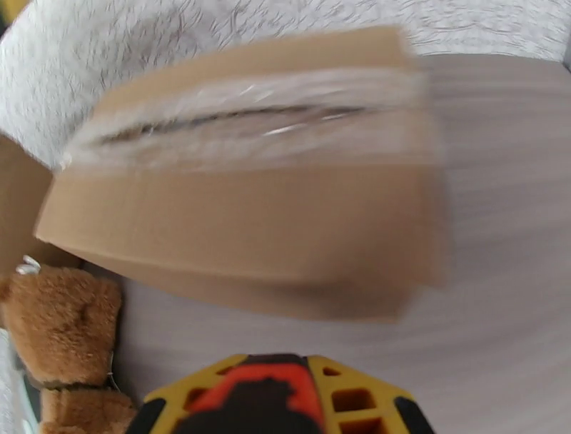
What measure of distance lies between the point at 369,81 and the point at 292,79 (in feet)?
0.11

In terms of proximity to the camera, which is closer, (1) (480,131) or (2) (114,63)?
(1) (480,131)

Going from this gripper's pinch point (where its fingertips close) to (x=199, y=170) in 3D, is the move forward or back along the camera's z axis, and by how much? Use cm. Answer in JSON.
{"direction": "forward", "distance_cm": 3.1}

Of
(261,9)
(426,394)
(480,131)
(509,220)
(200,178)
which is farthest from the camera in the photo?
(261,9)

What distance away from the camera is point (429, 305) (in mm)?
209

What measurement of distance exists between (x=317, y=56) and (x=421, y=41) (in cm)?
32.2

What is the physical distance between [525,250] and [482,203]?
0.06 metres

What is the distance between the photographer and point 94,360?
228 mm

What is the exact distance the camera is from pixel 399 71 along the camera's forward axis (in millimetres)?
105

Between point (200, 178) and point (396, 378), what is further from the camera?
point (396, 378)

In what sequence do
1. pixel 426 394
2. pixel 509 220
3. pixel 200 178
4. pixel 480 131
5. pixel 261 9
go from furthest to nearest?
pixel 261 9 > pixel 480 131 > pixel 509 220 > pixel 426 394 > pixel 200 178

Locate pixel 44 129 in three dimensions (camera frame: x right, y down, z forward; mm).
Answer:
(-508, -190, 454)

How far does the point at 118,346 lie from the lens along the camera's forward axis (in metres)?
0.28

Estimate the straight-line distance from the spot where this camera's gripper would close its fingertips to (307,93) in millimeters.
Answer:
104

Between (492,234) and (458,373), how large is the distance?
0.12m

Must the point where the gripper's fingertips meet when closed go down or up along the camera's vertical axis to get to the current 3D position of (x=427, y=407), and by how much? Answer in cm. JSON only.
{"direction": "down", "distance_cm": 9.8}

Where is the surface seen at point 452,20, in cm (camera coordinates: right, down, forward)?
(23.5, -27.1, 28.0)

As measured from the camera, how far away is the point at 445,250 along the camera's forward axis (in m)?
0.22

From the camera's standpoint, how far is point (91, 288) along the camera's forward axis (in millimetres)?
259

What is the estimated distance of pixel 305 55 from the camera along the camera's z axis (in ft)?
0.41

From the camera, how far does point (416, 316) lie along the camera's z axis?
20.9cm

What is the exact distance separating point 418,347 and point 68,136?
0.69 m

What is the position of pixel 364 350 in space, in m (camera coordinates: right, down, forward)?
(0.065, 0.104, 0.211)

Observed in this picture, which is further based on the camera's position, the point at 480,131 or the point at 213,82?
the point at 480,131

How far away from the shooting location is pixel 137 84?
0.562ft

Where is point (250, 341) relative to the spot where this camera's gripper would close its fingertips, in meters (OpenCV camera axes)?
(-0.030, 0.058, 0.153)

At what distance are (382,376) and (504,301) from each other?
0.395 ft
